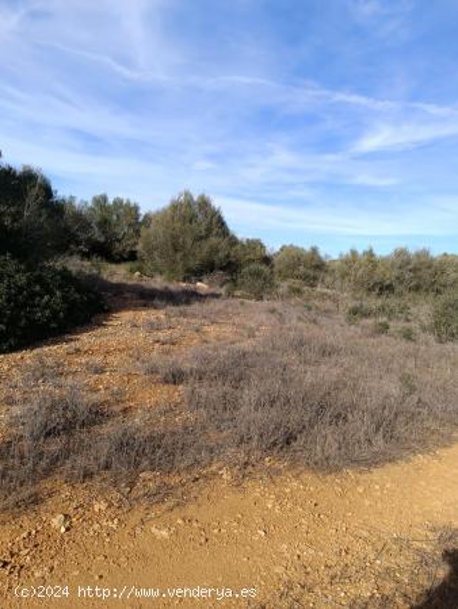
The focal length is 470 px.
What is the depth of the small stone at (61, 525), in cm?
339.1
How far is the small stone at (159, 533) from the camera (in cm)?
341.6
